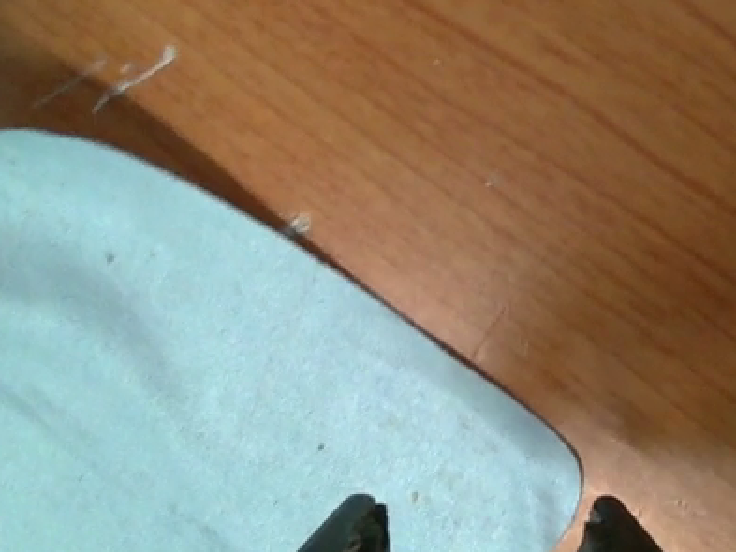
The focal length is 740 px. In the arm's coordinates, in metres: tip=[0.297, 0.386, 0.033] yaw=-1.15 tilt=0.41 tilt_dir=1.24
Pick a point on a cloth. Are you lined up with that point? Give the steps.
Cloth: pixel (133, 393)
Going straight down, the gripper lands at: (526, 453)
Gap right in the image ~ -0.076 m
Gap up in the image ~ 0.002 m
Image right, in the arm's axes = (cos(yaw), sin(yaw)) = (cos(-1.15), sin(-1.15)) = (0.408, -0.913)
Image up, in the arm's axes = (-sin(yaw), cos(yaw)) = (0.913, 0.408)
Move = gap right * image right + gap up * image up = -0.076 * (0.408, -0.913) + 0.002 * (0.913, 0.408) = (-0.029, 0.070) m
Target = tip + move = (0.297, 0.386) + (-0.029, 0.070) = (0.268, 0.456) m
Distance to move = sqrt((-0.029)**2 + 0.070**2) = 0.076 m
Lined up (within 0.02 m)? 0.076 >= 0.02, so no
